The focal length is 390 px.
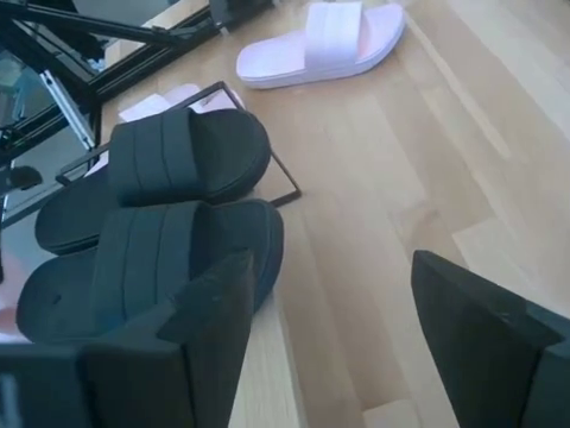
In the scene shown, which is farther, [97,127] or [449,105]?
[97,127]

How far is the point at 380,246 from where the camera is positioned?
15.86 inches

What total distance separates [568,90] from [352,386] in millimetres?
369

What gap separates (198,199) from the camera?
0.30m

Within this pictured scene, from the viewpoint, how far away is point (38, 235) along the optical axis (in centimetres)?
35.8

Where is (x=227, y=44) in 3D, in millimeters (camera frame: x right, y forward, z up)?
(-103, 693, 304)

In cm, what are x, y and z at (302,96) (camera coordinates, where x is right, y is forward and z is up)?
(2.5, 55.3, 16.8)

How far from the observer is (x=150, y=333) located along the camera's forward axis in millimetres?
61

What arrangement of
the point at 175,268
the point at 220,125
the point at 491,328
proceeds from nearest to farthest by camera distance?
the point at 491,328 < the point at 175,268 < the point at 220,125

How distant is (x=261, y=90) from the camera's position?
597mm

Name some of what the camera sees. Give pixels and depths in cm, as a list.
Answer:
- tabletop (488, 155): 39.3 cm

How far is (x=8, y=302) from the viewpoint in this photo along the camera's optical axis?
16.10 inches

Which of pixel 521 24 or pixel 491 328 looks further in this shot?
pixel 521 24

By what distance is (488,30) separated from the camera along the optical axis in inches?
18.09

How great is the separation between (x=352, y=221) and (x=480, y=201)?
133 mm

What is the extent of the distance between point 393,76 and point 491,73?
116 mm

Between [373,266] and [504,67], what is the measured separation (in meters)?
0.28

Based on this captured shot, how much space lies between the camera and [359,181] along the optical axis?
449 mm
